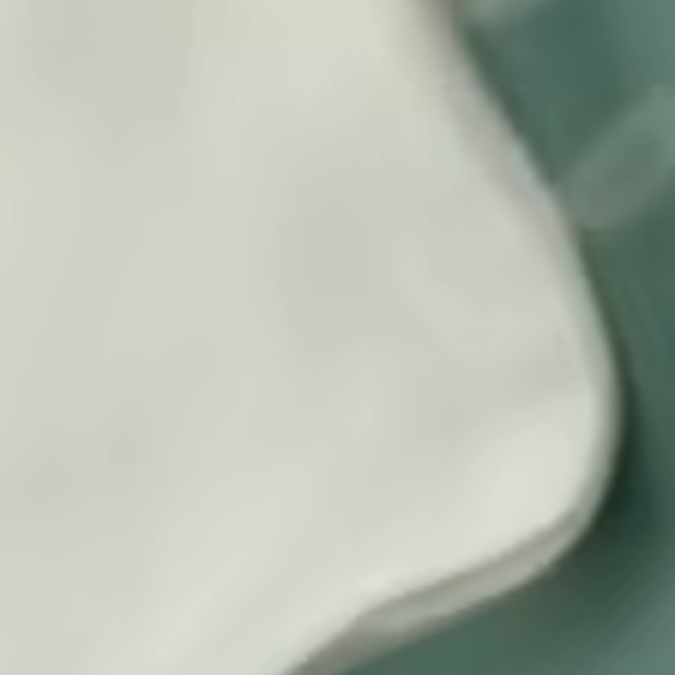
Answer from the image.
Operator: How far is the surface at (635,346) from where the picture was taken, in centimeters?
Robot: 17.3 cm
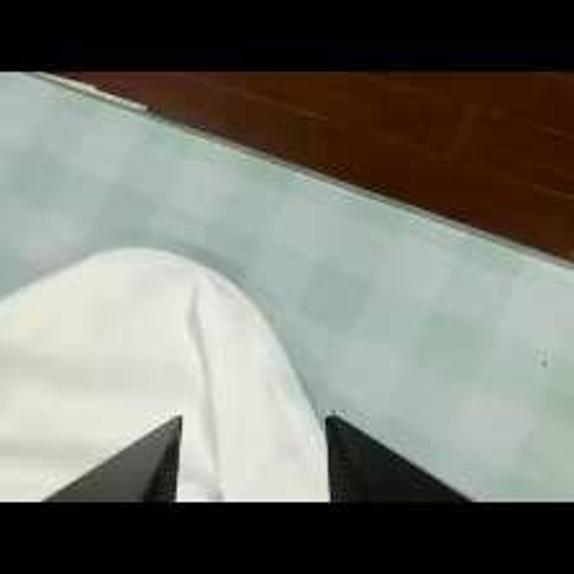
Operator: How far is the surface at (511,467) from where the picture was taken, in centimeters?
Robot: 33.4 cm
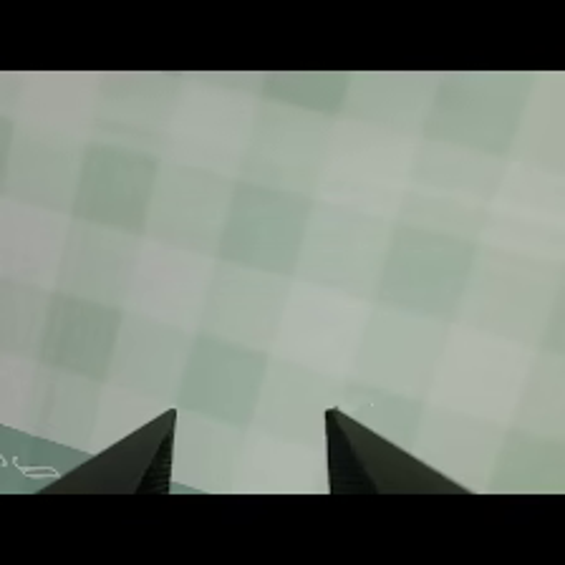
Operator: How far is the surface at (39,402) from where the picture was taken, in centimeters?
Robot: 31.3 cm
